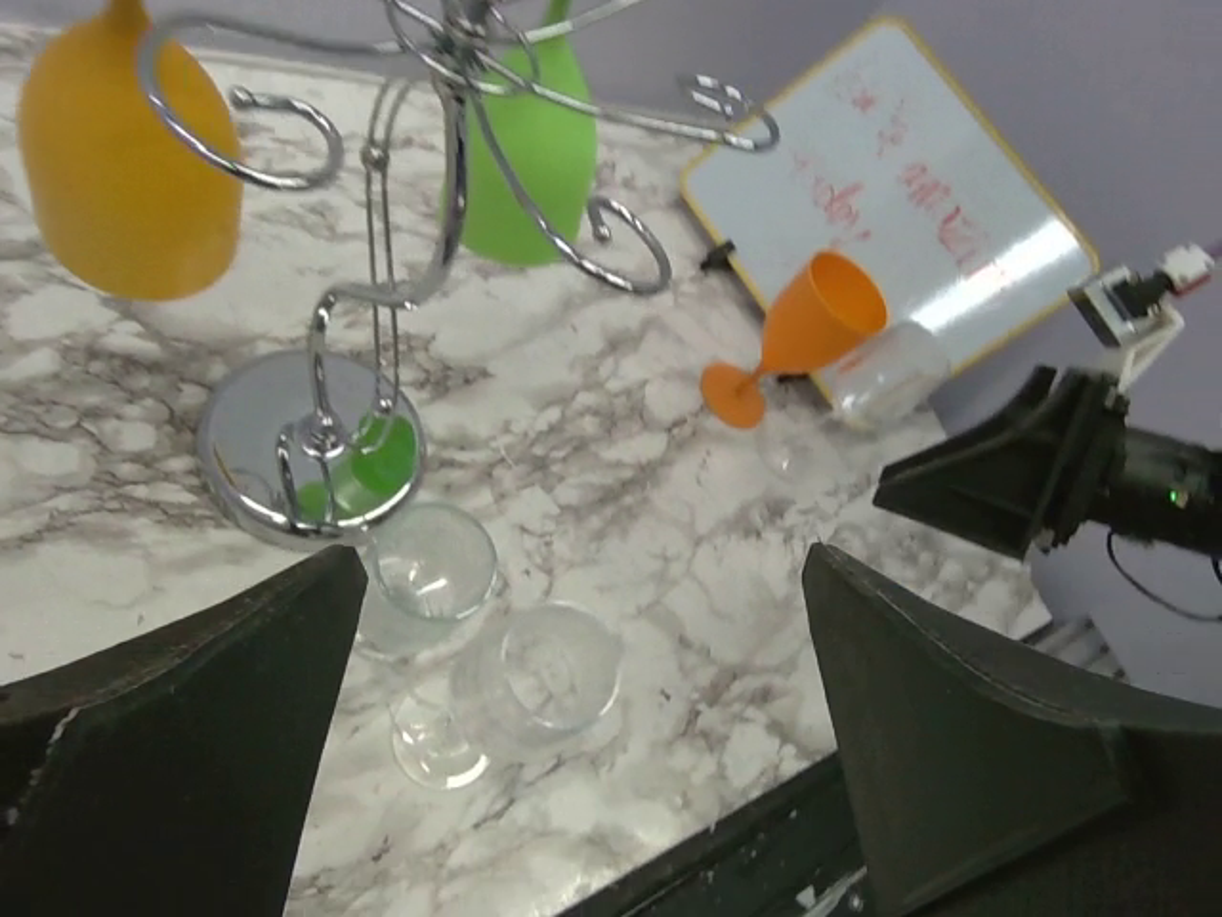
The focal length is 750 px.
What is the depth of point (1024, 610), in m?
0.811
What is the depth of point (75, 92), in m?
0.256
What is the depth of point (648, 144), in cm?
87.0
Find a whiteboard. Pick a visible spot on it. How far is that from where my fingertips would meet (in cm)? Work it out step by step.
Where the fingertips would meet: at (583, 562), depth ≈ 14.9 cm
Whiteboard: at (888, 172), depth ≈ 75.8 cm
Forward = object depth - fingertip depth = 75.8 - 14.9 = 60.9 cm
Right of the fingertips ≈ 28.3 cm
Down from the fingertips ≈ -31.9 cm
Total distance = sqrt(forward^2 + right^2 + down^2) = sqrt(60.9^2 + 28.3^2 + (-31.9)^2) = 74.3 cm
